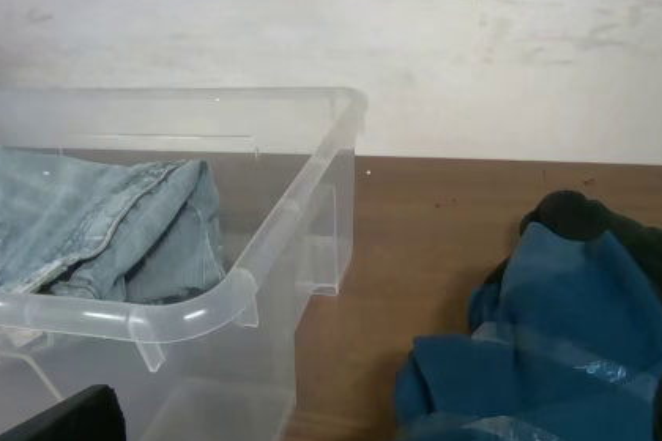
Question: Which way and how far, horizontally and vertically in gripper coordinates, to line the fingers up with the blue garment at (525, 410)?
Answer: right 6.7 cm, down 9.0 cm

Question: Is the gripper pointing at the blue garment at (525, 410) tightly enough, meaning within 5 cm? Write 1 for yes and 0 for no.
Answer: 0

